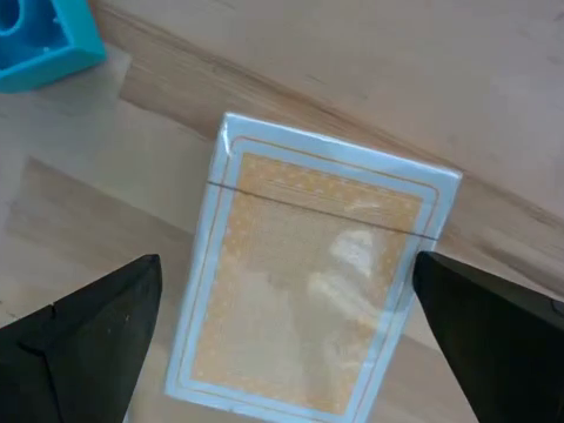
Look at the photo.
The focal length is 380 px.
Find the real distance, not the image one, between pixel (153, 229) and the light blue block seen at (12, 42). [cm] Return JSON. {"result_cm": 6.1}
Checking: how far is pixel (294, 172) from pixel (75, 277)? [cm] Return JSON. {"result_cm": 8.3}
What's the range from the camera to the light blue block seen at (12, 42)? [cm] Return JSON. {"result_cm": 8.5}
